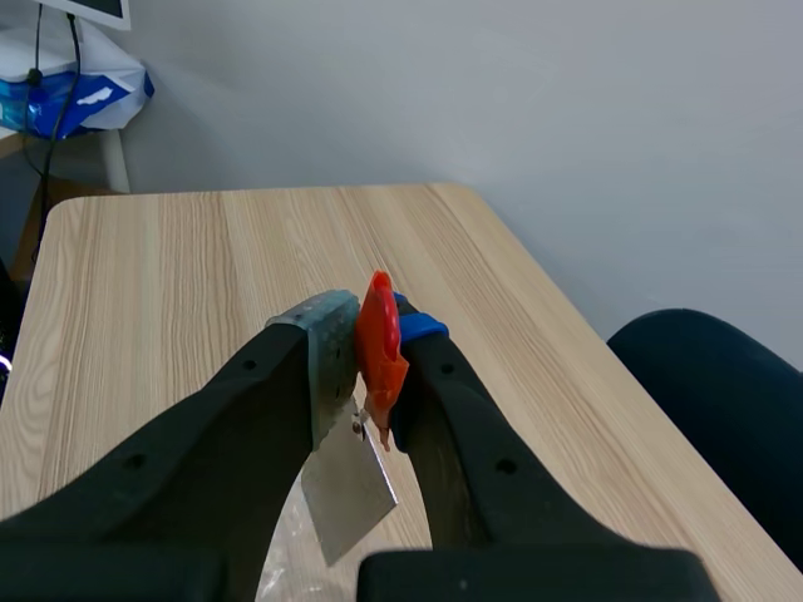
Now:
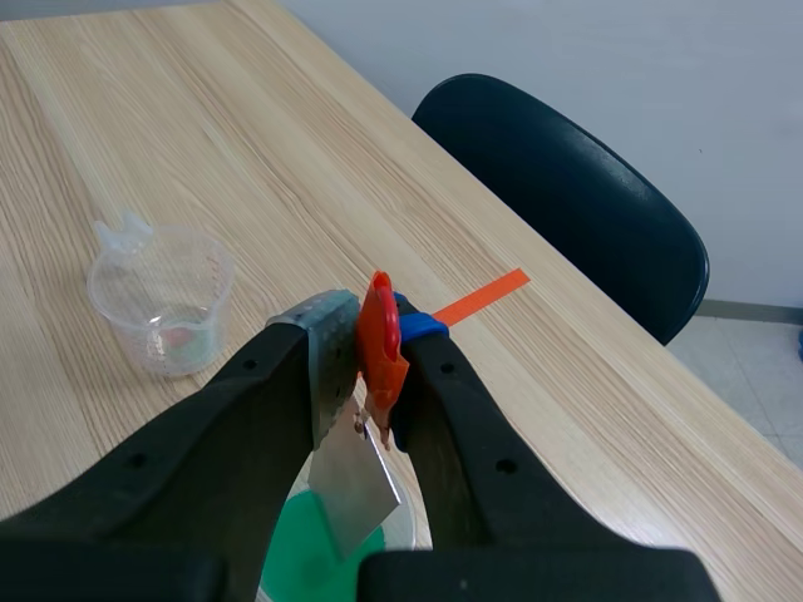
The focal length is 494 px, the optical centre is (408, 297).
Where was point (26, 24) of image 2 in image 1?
[247, 194]
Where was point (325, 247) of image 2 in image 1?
hidden
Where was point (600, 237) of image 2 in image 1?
out of view
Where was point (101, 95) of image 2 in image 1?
[291, 275]
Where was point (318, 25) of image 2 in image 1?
[507, 215]
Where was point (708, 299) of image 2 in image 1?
out of view
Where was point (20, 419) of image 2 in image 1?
out of view
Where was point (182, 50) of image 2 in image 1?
[375, 233]
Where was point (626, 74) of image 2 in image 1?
out of view
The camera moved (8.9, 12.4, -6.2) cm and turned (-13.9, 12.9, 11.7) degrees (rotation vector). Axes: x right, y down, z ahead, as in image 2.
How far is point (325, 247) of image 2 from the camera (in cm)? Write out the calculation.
Match in image 1: hidden, so can't triangulate
Depth ≈ 49.8 cm
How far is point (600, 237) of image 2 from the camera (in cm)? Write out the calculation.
Match in image 1: out of view, so can't triangulate
Depth ≈ 55.9 cm
